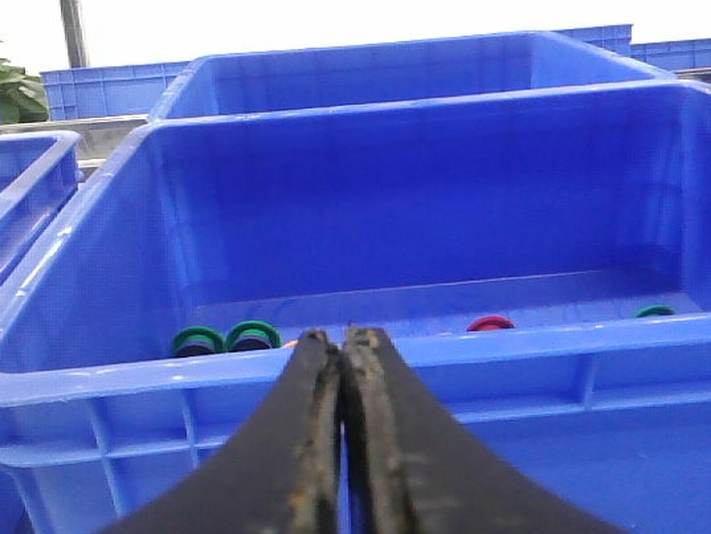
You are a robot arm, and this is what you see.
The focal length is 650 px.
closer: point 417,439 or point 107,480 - point 417,439
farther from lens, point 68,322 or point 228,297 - point 228,297
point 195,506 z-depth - 0.063 m
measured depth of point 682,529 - 0.267 m
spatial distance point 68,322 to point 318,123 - 0.252 m
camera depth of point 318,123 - 0.482 m
